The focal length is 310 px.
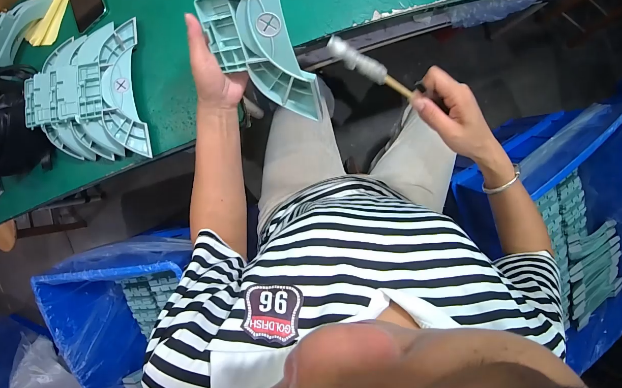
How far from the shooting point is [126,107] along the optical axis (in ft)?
1.41

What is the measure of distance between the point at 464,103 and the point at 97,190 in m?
1.47

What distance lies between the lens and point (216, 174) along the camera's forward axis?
1.286 ft

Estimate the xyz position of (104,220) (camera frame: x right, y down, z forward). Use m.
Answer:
(-1.013, 0.163, 1.310)

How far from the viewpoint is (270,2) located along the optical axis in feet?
0.92

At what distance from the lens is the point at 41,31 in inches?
17.16

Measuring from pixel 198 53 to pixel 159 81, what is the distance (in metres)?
0.20

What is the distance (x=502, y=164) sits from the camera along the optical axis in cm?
32.8

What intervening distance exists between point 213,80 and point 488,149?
33.0 centimetres

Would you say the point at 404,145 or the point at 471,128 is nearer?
the point at 471,128

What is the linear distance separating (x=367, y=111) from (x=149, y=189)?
1.01m

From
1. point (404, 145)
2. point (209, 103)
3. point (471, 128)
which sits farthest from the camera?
point (404, 145)

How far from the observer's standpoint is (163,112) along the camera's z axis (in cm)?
46.4

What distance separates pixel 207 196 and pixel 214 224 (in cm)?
3.9

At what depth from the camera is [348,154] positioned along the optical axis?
3.870 feet

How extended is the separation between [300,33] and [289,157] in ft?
0.95

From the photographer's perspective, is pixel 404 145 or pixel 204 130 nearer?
pixel 204 130

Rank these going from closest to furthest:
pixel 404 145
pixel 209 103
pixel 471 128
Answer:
pixel 471 128 < pixel 209 103 < pixel 404 145

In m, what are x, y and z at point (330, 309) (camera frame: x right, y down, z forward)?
(0.018, 0.096, 0.248)

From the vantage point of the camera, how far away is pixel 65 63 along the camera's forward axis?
38.8cm

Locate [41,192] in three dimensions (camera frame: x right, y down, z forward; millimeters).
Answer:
(-576, 16, 491)

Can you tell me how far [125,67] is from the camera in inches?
16.79
